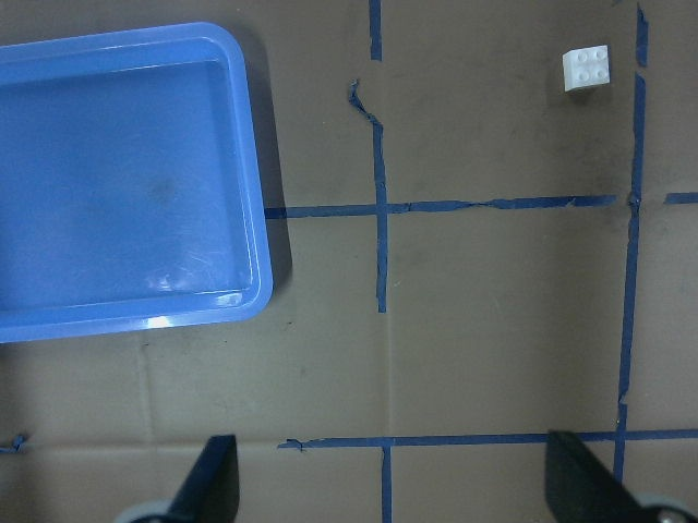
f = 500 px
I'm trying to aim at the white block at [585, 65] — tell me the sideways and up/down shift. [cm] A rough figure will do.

right by 19 / up by 20

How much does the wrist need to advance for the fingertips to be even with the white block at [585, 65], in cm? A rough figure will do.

29

